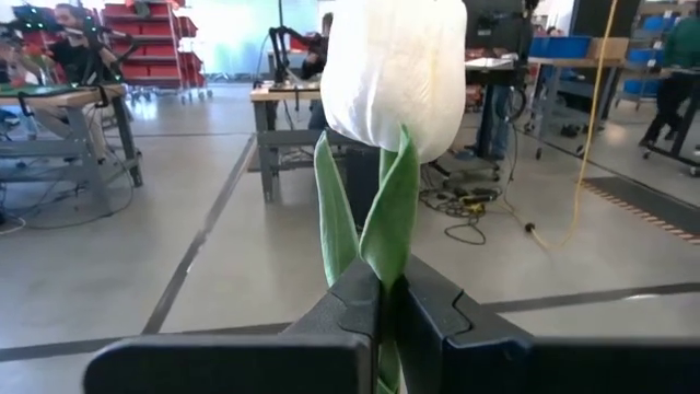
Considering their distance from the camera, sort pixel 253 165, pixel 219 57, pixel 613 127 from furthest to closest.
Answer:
pixel 219 57 → pixel 613 127 → pixel 253 165

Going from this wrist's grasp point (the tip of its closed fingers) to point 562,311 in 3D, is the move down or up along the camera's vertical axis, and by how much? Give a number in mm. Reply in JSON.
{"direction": "down", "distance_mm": 500}

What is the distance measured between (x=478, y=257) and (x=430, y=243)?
298mm

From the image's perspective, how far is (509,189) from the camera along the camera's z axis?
295.5 cm

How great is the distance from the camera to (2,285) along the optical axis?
1809mm

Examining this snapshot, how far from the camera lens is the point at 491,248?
2.14m

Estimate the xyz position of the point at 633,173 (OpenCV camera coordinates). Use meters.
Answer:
(2.577, -0.246, 3.219)

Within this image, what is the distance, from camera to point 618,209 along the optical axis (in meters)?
2.59

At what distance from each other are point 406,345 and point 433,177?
315.8 centimetres

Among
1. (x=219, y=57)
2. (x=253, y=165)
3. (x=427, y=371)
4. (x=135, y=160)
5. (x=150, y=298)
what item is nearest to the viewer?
(x=427, y=371)

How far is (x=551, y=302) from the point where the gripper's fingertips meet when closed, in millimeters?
1908

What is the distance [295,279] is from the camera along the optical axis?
1.87 m

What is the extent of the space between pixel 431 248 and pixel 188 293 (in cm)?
135.9

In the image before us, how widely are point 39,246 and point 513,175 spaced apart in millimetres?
3588

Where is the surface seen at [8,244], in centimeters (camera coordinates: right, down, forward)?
(-211.1, 27.1, 214.7)

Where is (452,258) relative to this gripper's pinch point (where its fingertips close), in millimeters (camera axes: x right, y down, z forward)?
(560, 318, 1931)

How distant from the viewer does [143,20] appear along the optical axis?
5868 millimetres

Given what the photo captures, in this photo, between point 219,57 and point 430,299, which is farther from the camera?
point 219,57

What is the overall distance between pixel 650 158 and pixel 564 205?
173.4 centimetres

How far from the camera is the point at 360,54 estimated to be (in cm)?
8.4

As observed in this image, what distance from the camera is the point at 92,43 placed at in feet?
8.53

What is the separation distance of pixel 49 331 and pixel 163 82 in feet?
18.79

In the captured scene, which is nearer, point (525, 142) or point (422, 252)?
point (422, 252)

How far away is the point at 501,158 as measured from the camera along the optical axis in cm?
334.9

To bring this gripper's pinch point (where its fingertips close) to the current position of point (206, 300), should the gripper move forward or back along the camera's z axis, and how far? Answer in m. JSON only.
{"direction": "forward", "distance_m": 1.601}

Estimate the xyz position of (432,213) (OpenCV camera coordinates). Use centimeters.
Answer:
(57.4, 9.9, 256.7)

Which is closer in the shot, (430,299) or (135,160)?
(430,299)
